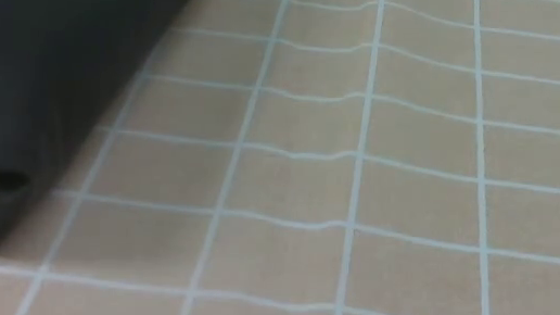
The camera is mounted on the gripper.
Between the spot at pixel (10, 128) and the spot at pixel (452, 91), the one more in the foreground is the spot at pixel (10, 128).
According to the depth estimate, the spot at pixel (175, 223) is 349 mm from the camera.
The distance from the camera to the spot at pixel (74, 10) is 372 mm.
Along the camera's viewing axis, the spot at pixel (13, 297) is 320 mm out.
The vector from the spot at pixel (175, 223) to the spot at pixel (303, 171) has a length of 54 mm.
